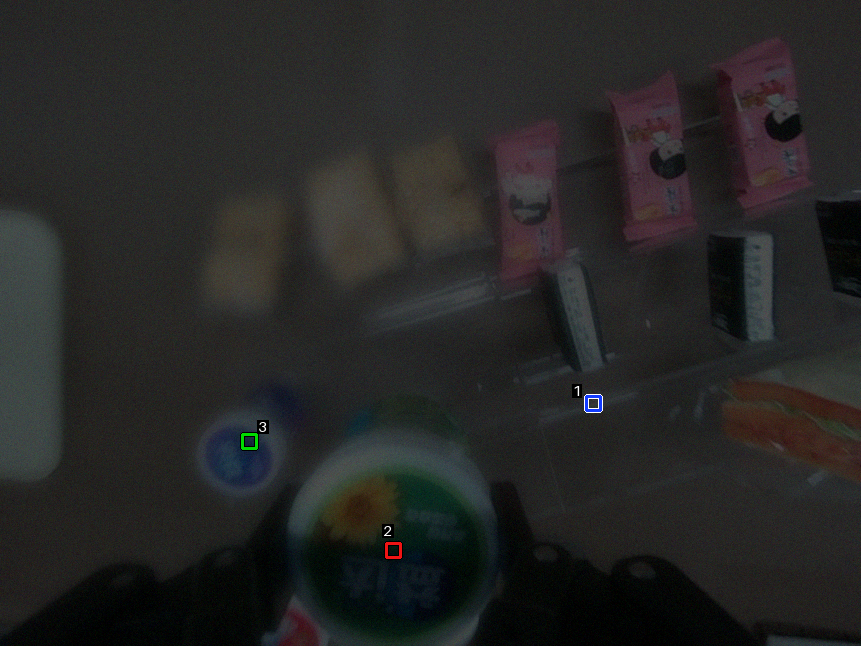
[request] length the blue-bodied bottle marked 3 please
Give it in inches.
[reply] 3.8 in
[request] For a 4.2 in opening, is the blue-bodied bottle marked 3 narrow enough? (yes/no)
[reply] yes
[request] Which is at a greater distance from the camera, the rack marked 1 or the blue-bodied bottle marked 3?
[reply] the rack
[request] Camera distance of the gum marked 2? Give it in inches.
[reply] 5.0 in
